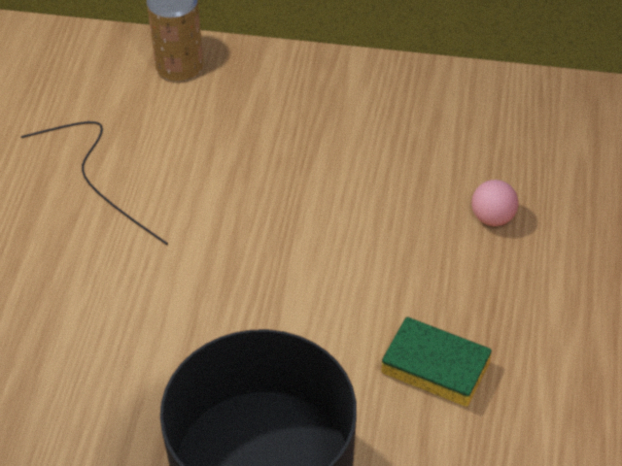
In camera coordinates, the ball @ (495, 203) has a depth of 5.5ft.
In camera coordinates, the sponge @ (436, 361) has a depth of 5.1ft.
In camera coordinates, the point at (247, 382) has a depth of 5.1ft.
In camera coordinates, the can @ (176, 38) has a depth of 6.0ft.
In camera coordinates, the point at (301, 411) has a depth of 5.1ft.
